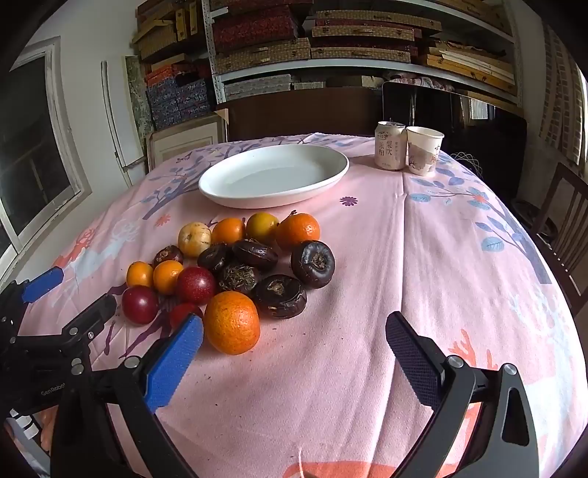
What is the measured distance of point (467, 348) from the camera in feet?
0.426

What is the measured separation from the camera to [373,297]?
0.186 m

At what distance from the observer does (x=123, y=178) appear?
1127 mm

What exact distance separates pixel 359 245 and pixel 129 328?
0.266m

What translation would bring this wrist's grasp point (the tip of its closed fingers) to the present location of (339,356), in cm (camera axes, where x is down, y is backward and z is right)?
(3.9, -2.0, 3.0)

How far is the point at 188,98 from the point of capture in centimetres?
112.2

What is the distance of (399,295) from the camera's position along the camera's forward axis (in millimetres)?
183

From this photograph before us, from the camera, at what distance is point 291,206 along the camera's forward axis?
316mm

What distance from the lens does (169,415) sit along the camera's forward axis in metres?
0.115

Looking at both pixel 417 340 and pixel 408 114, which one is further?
pixel 408 114

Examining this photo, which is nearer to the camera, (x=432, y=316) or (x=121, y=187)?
(x=432, y=316)

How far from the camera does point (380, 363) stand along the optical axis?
0.454 ft

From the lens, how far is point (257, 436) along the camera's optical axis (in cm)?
10.6

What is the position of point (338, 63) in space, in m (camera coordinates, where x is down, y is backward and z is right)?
(-0.972, -0.865, 0.221)

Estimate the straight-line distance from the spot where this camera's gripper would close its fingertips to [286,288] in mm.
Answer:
55

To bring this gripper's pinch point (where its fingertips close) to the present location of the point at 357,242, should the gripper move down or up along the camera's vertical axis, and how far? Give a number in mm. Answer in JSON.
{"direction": "up", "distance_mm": 46}

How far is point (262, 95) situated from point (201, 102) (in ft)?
1.474

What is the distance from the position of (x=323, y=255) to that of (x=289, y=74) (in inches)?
49.71

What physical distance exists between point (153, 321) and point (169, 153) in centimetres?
142.7

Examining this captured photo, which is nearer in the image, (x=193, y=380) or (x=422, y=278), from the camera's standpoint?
(x=193, y=380)

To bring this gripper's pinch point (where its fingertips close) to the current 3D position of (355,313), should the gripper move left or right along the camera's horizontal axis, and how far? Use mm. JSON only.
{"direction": "right", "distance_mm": 47}

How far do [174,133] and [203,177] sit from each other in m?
1.175

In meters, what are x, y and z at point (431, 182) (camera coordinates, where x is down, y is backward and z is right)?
(-0.121, -0.334, 0.239)

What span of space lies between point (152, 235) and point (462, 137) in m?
1.379

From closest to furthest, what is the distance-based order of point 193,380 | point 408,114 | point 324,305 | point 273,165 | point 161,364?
point 161,364 < point 193,380 < point 324,305 < point 273,165 < point 408,114

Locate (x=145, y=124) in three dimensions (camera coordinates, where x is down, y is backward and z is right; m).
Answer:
(-0.918, -1.186, -1.090)

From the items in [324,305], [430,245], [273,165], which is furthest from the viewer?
[273,165]
